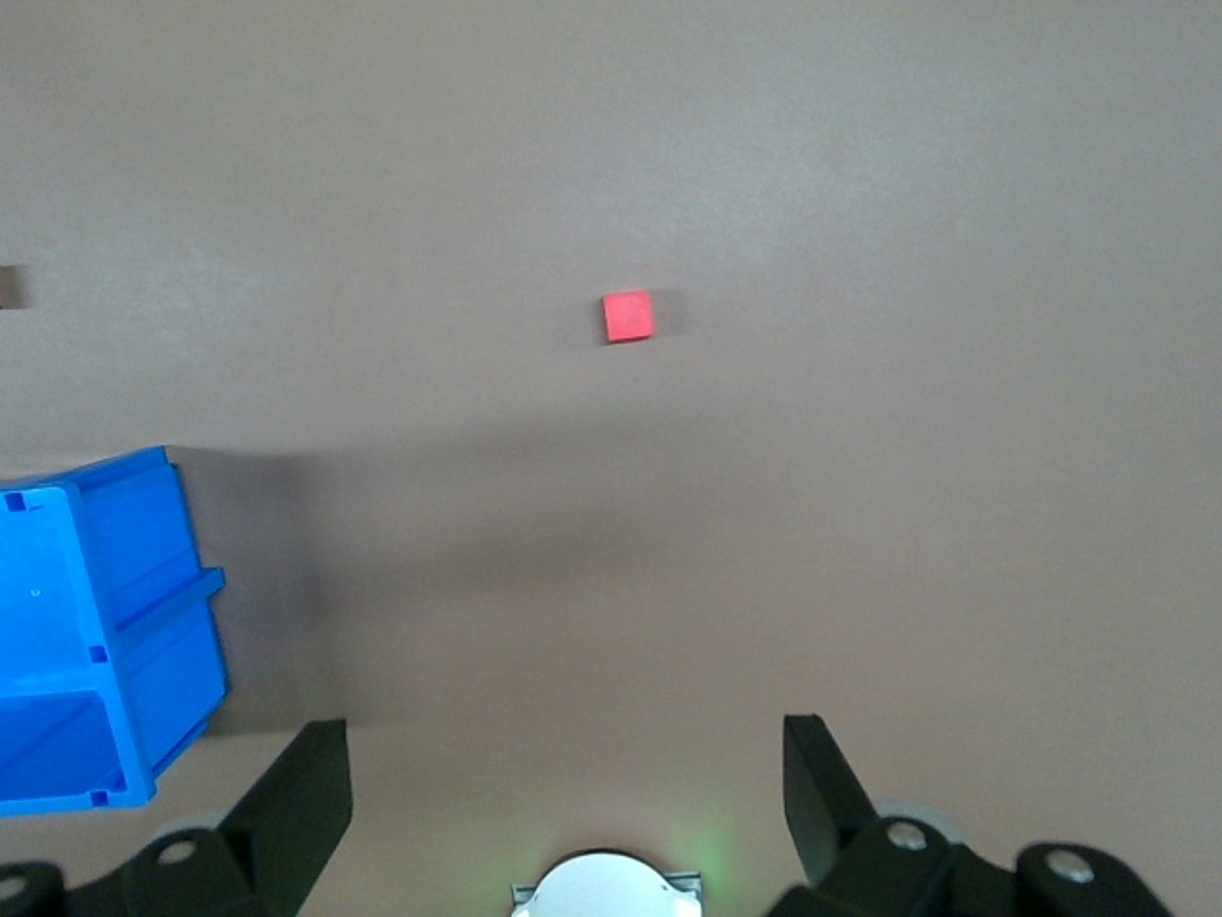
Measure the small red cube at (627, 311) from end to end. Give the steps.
True span ≈ 3.5 cm
Edges: (625, 293), (631, 338)
Span in pixels = √((631 − 625)² + (338 − 293)²) = 45 px
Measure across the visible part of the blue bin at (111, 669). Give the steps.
True span ≈ 25.7 cm
Edges: (112, 459), (112, 805)
Span in pixels = 805 − 459 = 346 px
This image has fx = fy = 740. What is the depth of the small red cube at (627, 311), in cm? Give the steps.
Depth = focal length × true span / span in pixels = 740 × 3.5 / 45 = 57.6 cm
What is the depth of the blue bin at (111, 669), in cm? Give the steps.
Depth = focal length × true span / span in pixels = 740 × 25.7 / 346 = 55.0 cm
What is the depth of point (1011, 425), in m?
0.605
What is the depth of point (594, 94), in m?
0.563
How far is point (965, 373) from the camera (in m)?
0.598
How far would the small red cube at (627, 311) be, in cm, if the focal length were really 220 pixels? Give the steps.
Depth = focal length × true span / span in pixels = 220 × 3.5 / 45 = 17.1 cm
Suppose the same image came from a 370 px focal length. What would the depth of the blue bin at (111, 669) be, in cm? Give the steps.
Depth = focal length × true span / span in pixels = 370 × 25.7 / 346 = 27.5 cm
